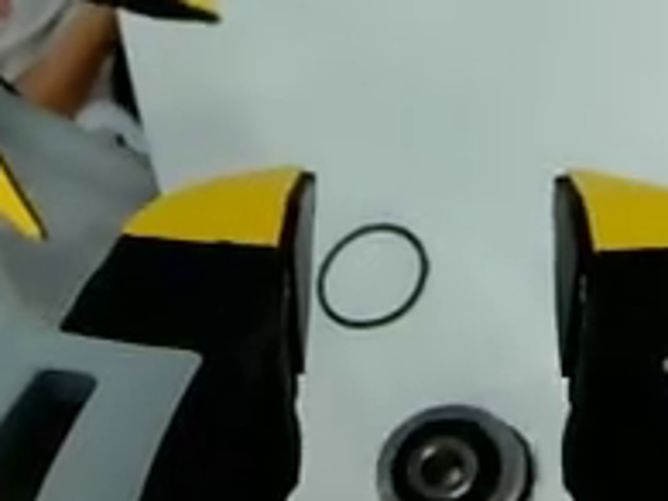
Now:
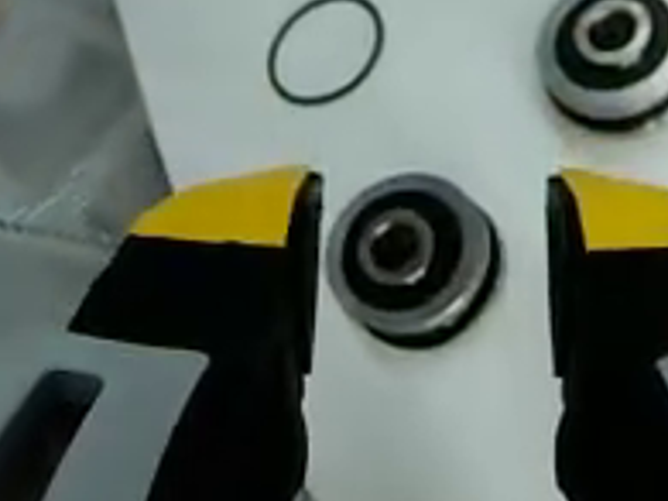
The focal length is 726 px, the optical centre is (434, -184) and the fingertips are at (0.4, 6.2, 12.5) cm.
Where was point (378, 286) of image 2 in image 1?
[426, 499]
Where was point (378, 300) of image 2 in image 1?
out of view
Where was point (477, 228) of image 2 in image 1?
[514, 450]
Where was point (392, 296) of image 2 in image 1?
out of view
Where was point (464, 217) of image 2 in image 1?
[502, 443]
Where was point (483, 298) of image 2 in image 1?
out of view
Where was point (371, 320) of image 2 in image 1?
out of view
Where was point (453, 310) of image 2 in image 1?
out of view
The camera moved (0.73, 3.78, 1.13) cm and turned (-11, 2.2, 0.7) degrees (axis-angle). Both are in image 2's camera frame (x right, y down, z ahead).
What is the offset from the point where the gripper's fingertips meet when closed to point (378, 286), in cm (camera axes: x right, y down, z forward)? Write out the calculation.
Match in image 1: (426, 499)
Lens distortion: too large to triangulate
Depth by eye ≈ 14.2 cm
Right of the camera ≈ -1.3 cm
Down from the camera ≈ 10.8 cm
Offset = (right, down, depth) - fingertips = (-1.3, 10.8, 14.2) - (0.4, 6.2, 12.5) = (-1.7, 4.6, 1.7) cm
Would closing now pinch that exact spot? no
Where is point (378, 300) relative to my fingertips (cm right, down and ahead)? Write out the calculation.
Match in image 1: out of view, so can't triangulate
Depth by eye ≈ 14.0 cm
Right of the camera ≈ -1.3 cm
Down from the camera ≈ 11.1 cm
Offset = (right, down, depth) - fingertips = (-1.3, 11.1, 14.0) - (0.4, 6.2, 12.5) = (-1.7, 4.9, 1.5) cm
Would closing now pinch that exact spot? no
